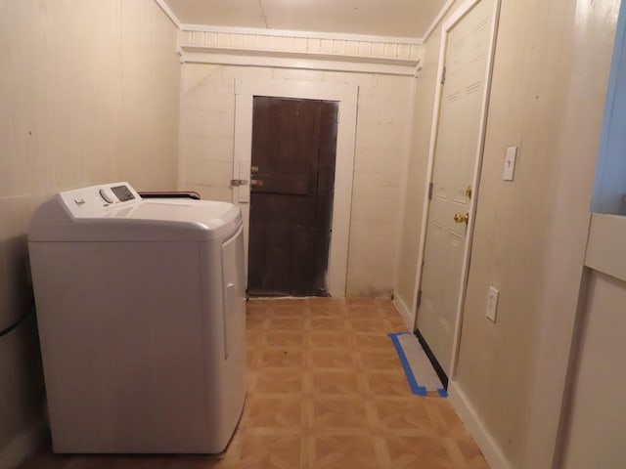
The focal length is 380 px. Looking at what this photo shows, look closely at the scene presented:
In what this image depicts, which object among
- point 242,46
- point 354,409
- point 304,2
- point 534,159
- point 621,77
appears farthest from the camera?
point 242,46

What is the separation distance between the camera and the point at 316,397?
6.01ft

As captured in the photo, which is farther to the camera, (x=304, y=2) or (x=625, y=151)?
(x=304, y=2)

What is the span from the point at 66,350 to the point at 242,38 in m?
2.51

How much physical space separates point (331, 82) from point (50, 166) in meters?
2.14

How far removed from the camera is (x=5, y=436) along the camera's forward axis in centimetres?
128

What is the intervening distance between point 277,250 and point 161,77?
5.01 ft

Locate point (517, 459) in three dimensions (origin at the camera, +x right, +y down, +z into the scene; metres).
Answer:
(0.70, 0.77, 1.28)

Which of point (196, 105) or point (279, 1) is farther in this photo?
point (196, 105)

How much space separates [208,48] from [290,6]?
0.78 metres

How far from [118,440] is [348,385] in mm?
1061

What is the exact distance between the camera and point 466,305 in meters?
1.76

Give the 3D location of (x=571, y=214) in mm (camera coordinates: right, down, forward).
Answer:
(641, -50, 930)

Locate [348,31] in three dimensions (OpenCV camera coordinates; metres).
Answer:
(0.27, -1.54, 2.85)

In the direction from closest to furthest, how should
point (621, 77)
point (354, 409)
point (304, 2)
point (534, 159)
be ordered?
point (621, 77)
point (534, 159)
point (354, 409)
point (304, 2)

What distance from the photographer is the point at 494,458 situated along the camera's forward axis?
1.41 metres

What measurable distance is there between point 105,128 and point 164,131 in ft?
2.81

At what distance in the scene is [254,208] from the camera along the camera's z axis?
310 cm

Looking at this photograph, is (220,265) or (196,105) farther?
(196,105)

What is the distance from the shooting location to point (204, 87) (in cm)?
296

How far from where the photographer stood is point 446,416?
1.73m

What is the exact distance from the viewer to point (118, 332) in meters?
1.30

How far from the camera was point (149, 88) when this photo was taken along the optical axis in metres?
2.33
